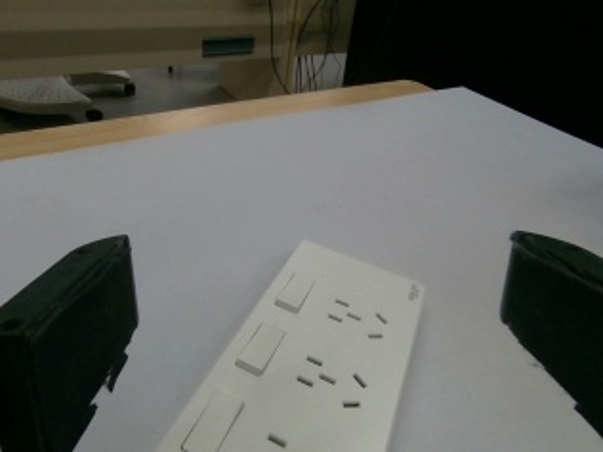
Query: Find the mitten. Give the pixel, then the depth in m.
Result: No mitten in view, so I can't say.
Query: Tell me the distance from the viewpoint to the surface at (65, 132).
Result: 0.425 meters.
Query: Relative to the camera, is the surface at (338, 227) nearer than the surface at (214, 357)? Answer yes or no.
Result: No
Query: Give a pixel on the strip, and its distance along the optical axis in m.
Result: (310, 365), 0.202 meters
